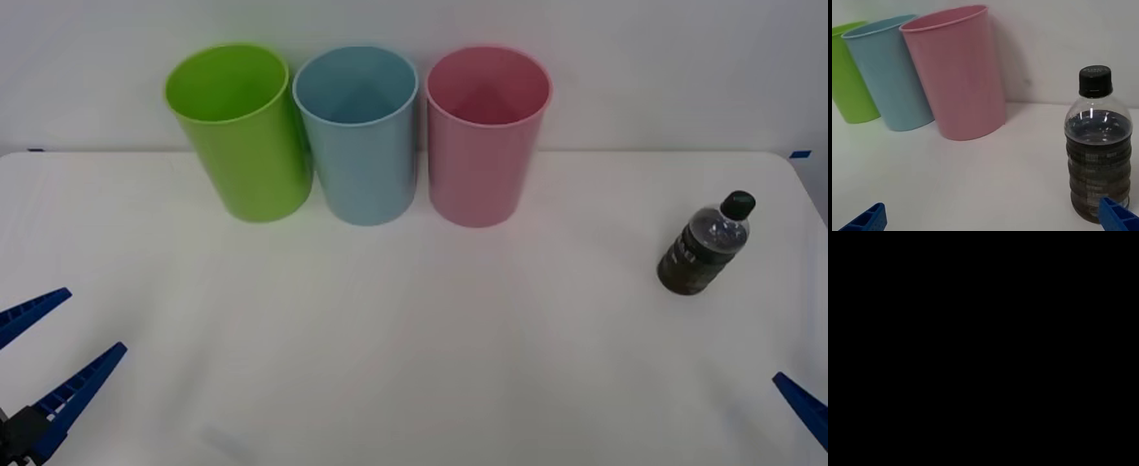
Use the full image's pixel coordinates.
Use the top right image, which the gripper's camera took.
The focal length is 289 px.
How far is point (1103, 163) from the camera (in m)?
0.29
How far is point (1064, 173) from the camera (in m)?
0.43
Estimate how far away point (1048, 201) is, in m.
0.39
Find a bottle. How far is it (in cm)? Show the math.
Position in the image: (1097, 146)
Edge pixels: (1066, 147), (1130, 141)
Apparent size = √((1130 - 1066)² + (147 - 141)²) = 64 px
True size ≈ 6.4 cm
Depth = focal length × true size / apparent size = 289 × 6.4 / 64 = 28.9 cm
